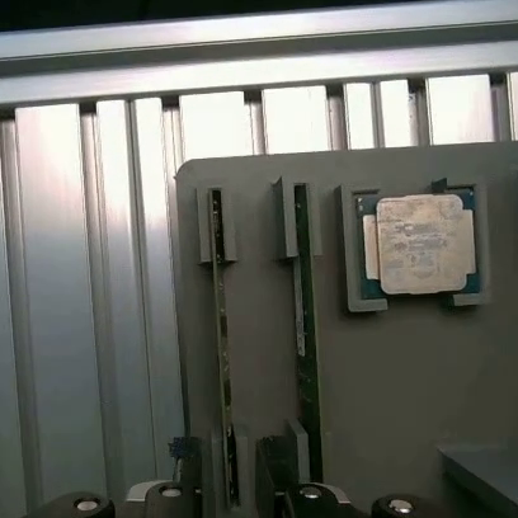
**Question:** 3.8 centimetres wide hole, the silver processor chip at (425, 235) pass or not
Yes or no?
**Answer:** no

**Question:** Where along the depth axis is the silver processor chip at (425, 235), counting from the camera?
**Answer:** approx. 21.9 centimetres

